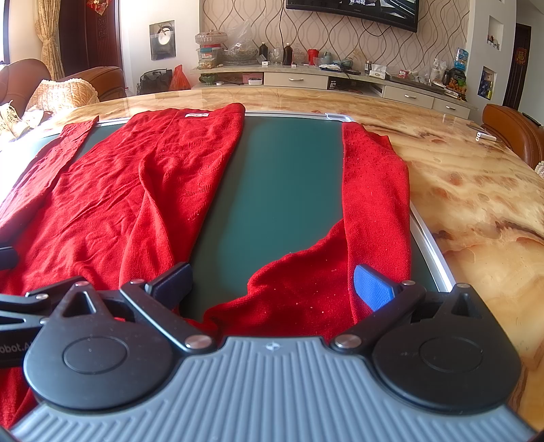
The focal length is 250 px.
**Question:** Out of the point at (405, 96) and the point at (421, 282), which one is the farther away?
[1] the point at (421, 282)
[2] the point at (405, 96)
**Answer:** 2

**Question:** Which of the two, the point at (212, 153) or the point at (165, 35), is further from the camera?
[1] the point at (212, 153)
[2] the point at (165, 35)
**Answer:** 2

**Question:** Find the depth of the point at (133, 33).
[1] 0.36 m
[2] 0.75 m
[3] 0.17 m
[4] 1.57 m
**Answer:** 4

